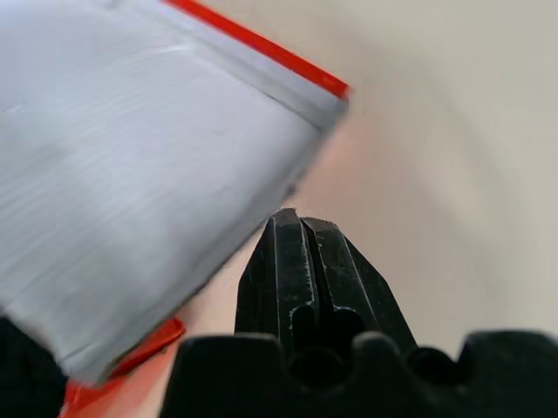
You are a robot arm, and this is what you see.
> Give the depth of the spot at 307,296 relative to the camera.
approximately 6.4 centimeters
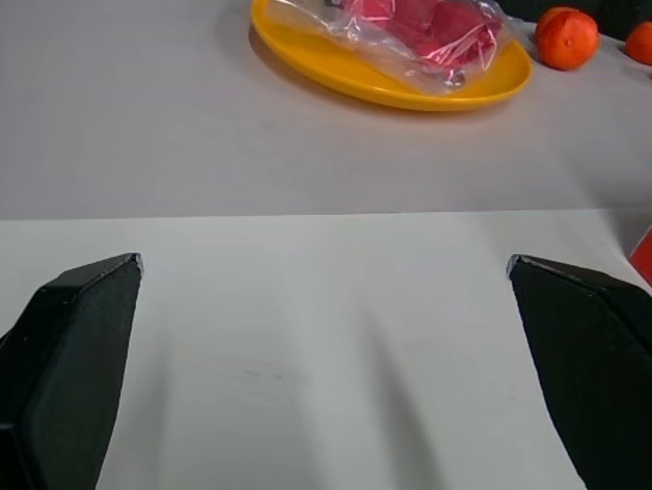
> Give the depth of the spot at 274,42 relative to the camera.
approximately 31.8 centimeters
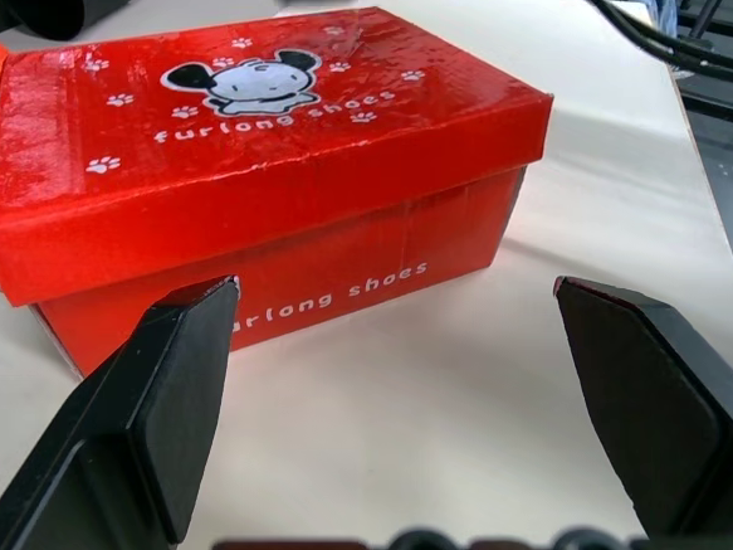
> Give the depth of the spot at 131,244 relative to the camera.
approximately 15.0 centimeters
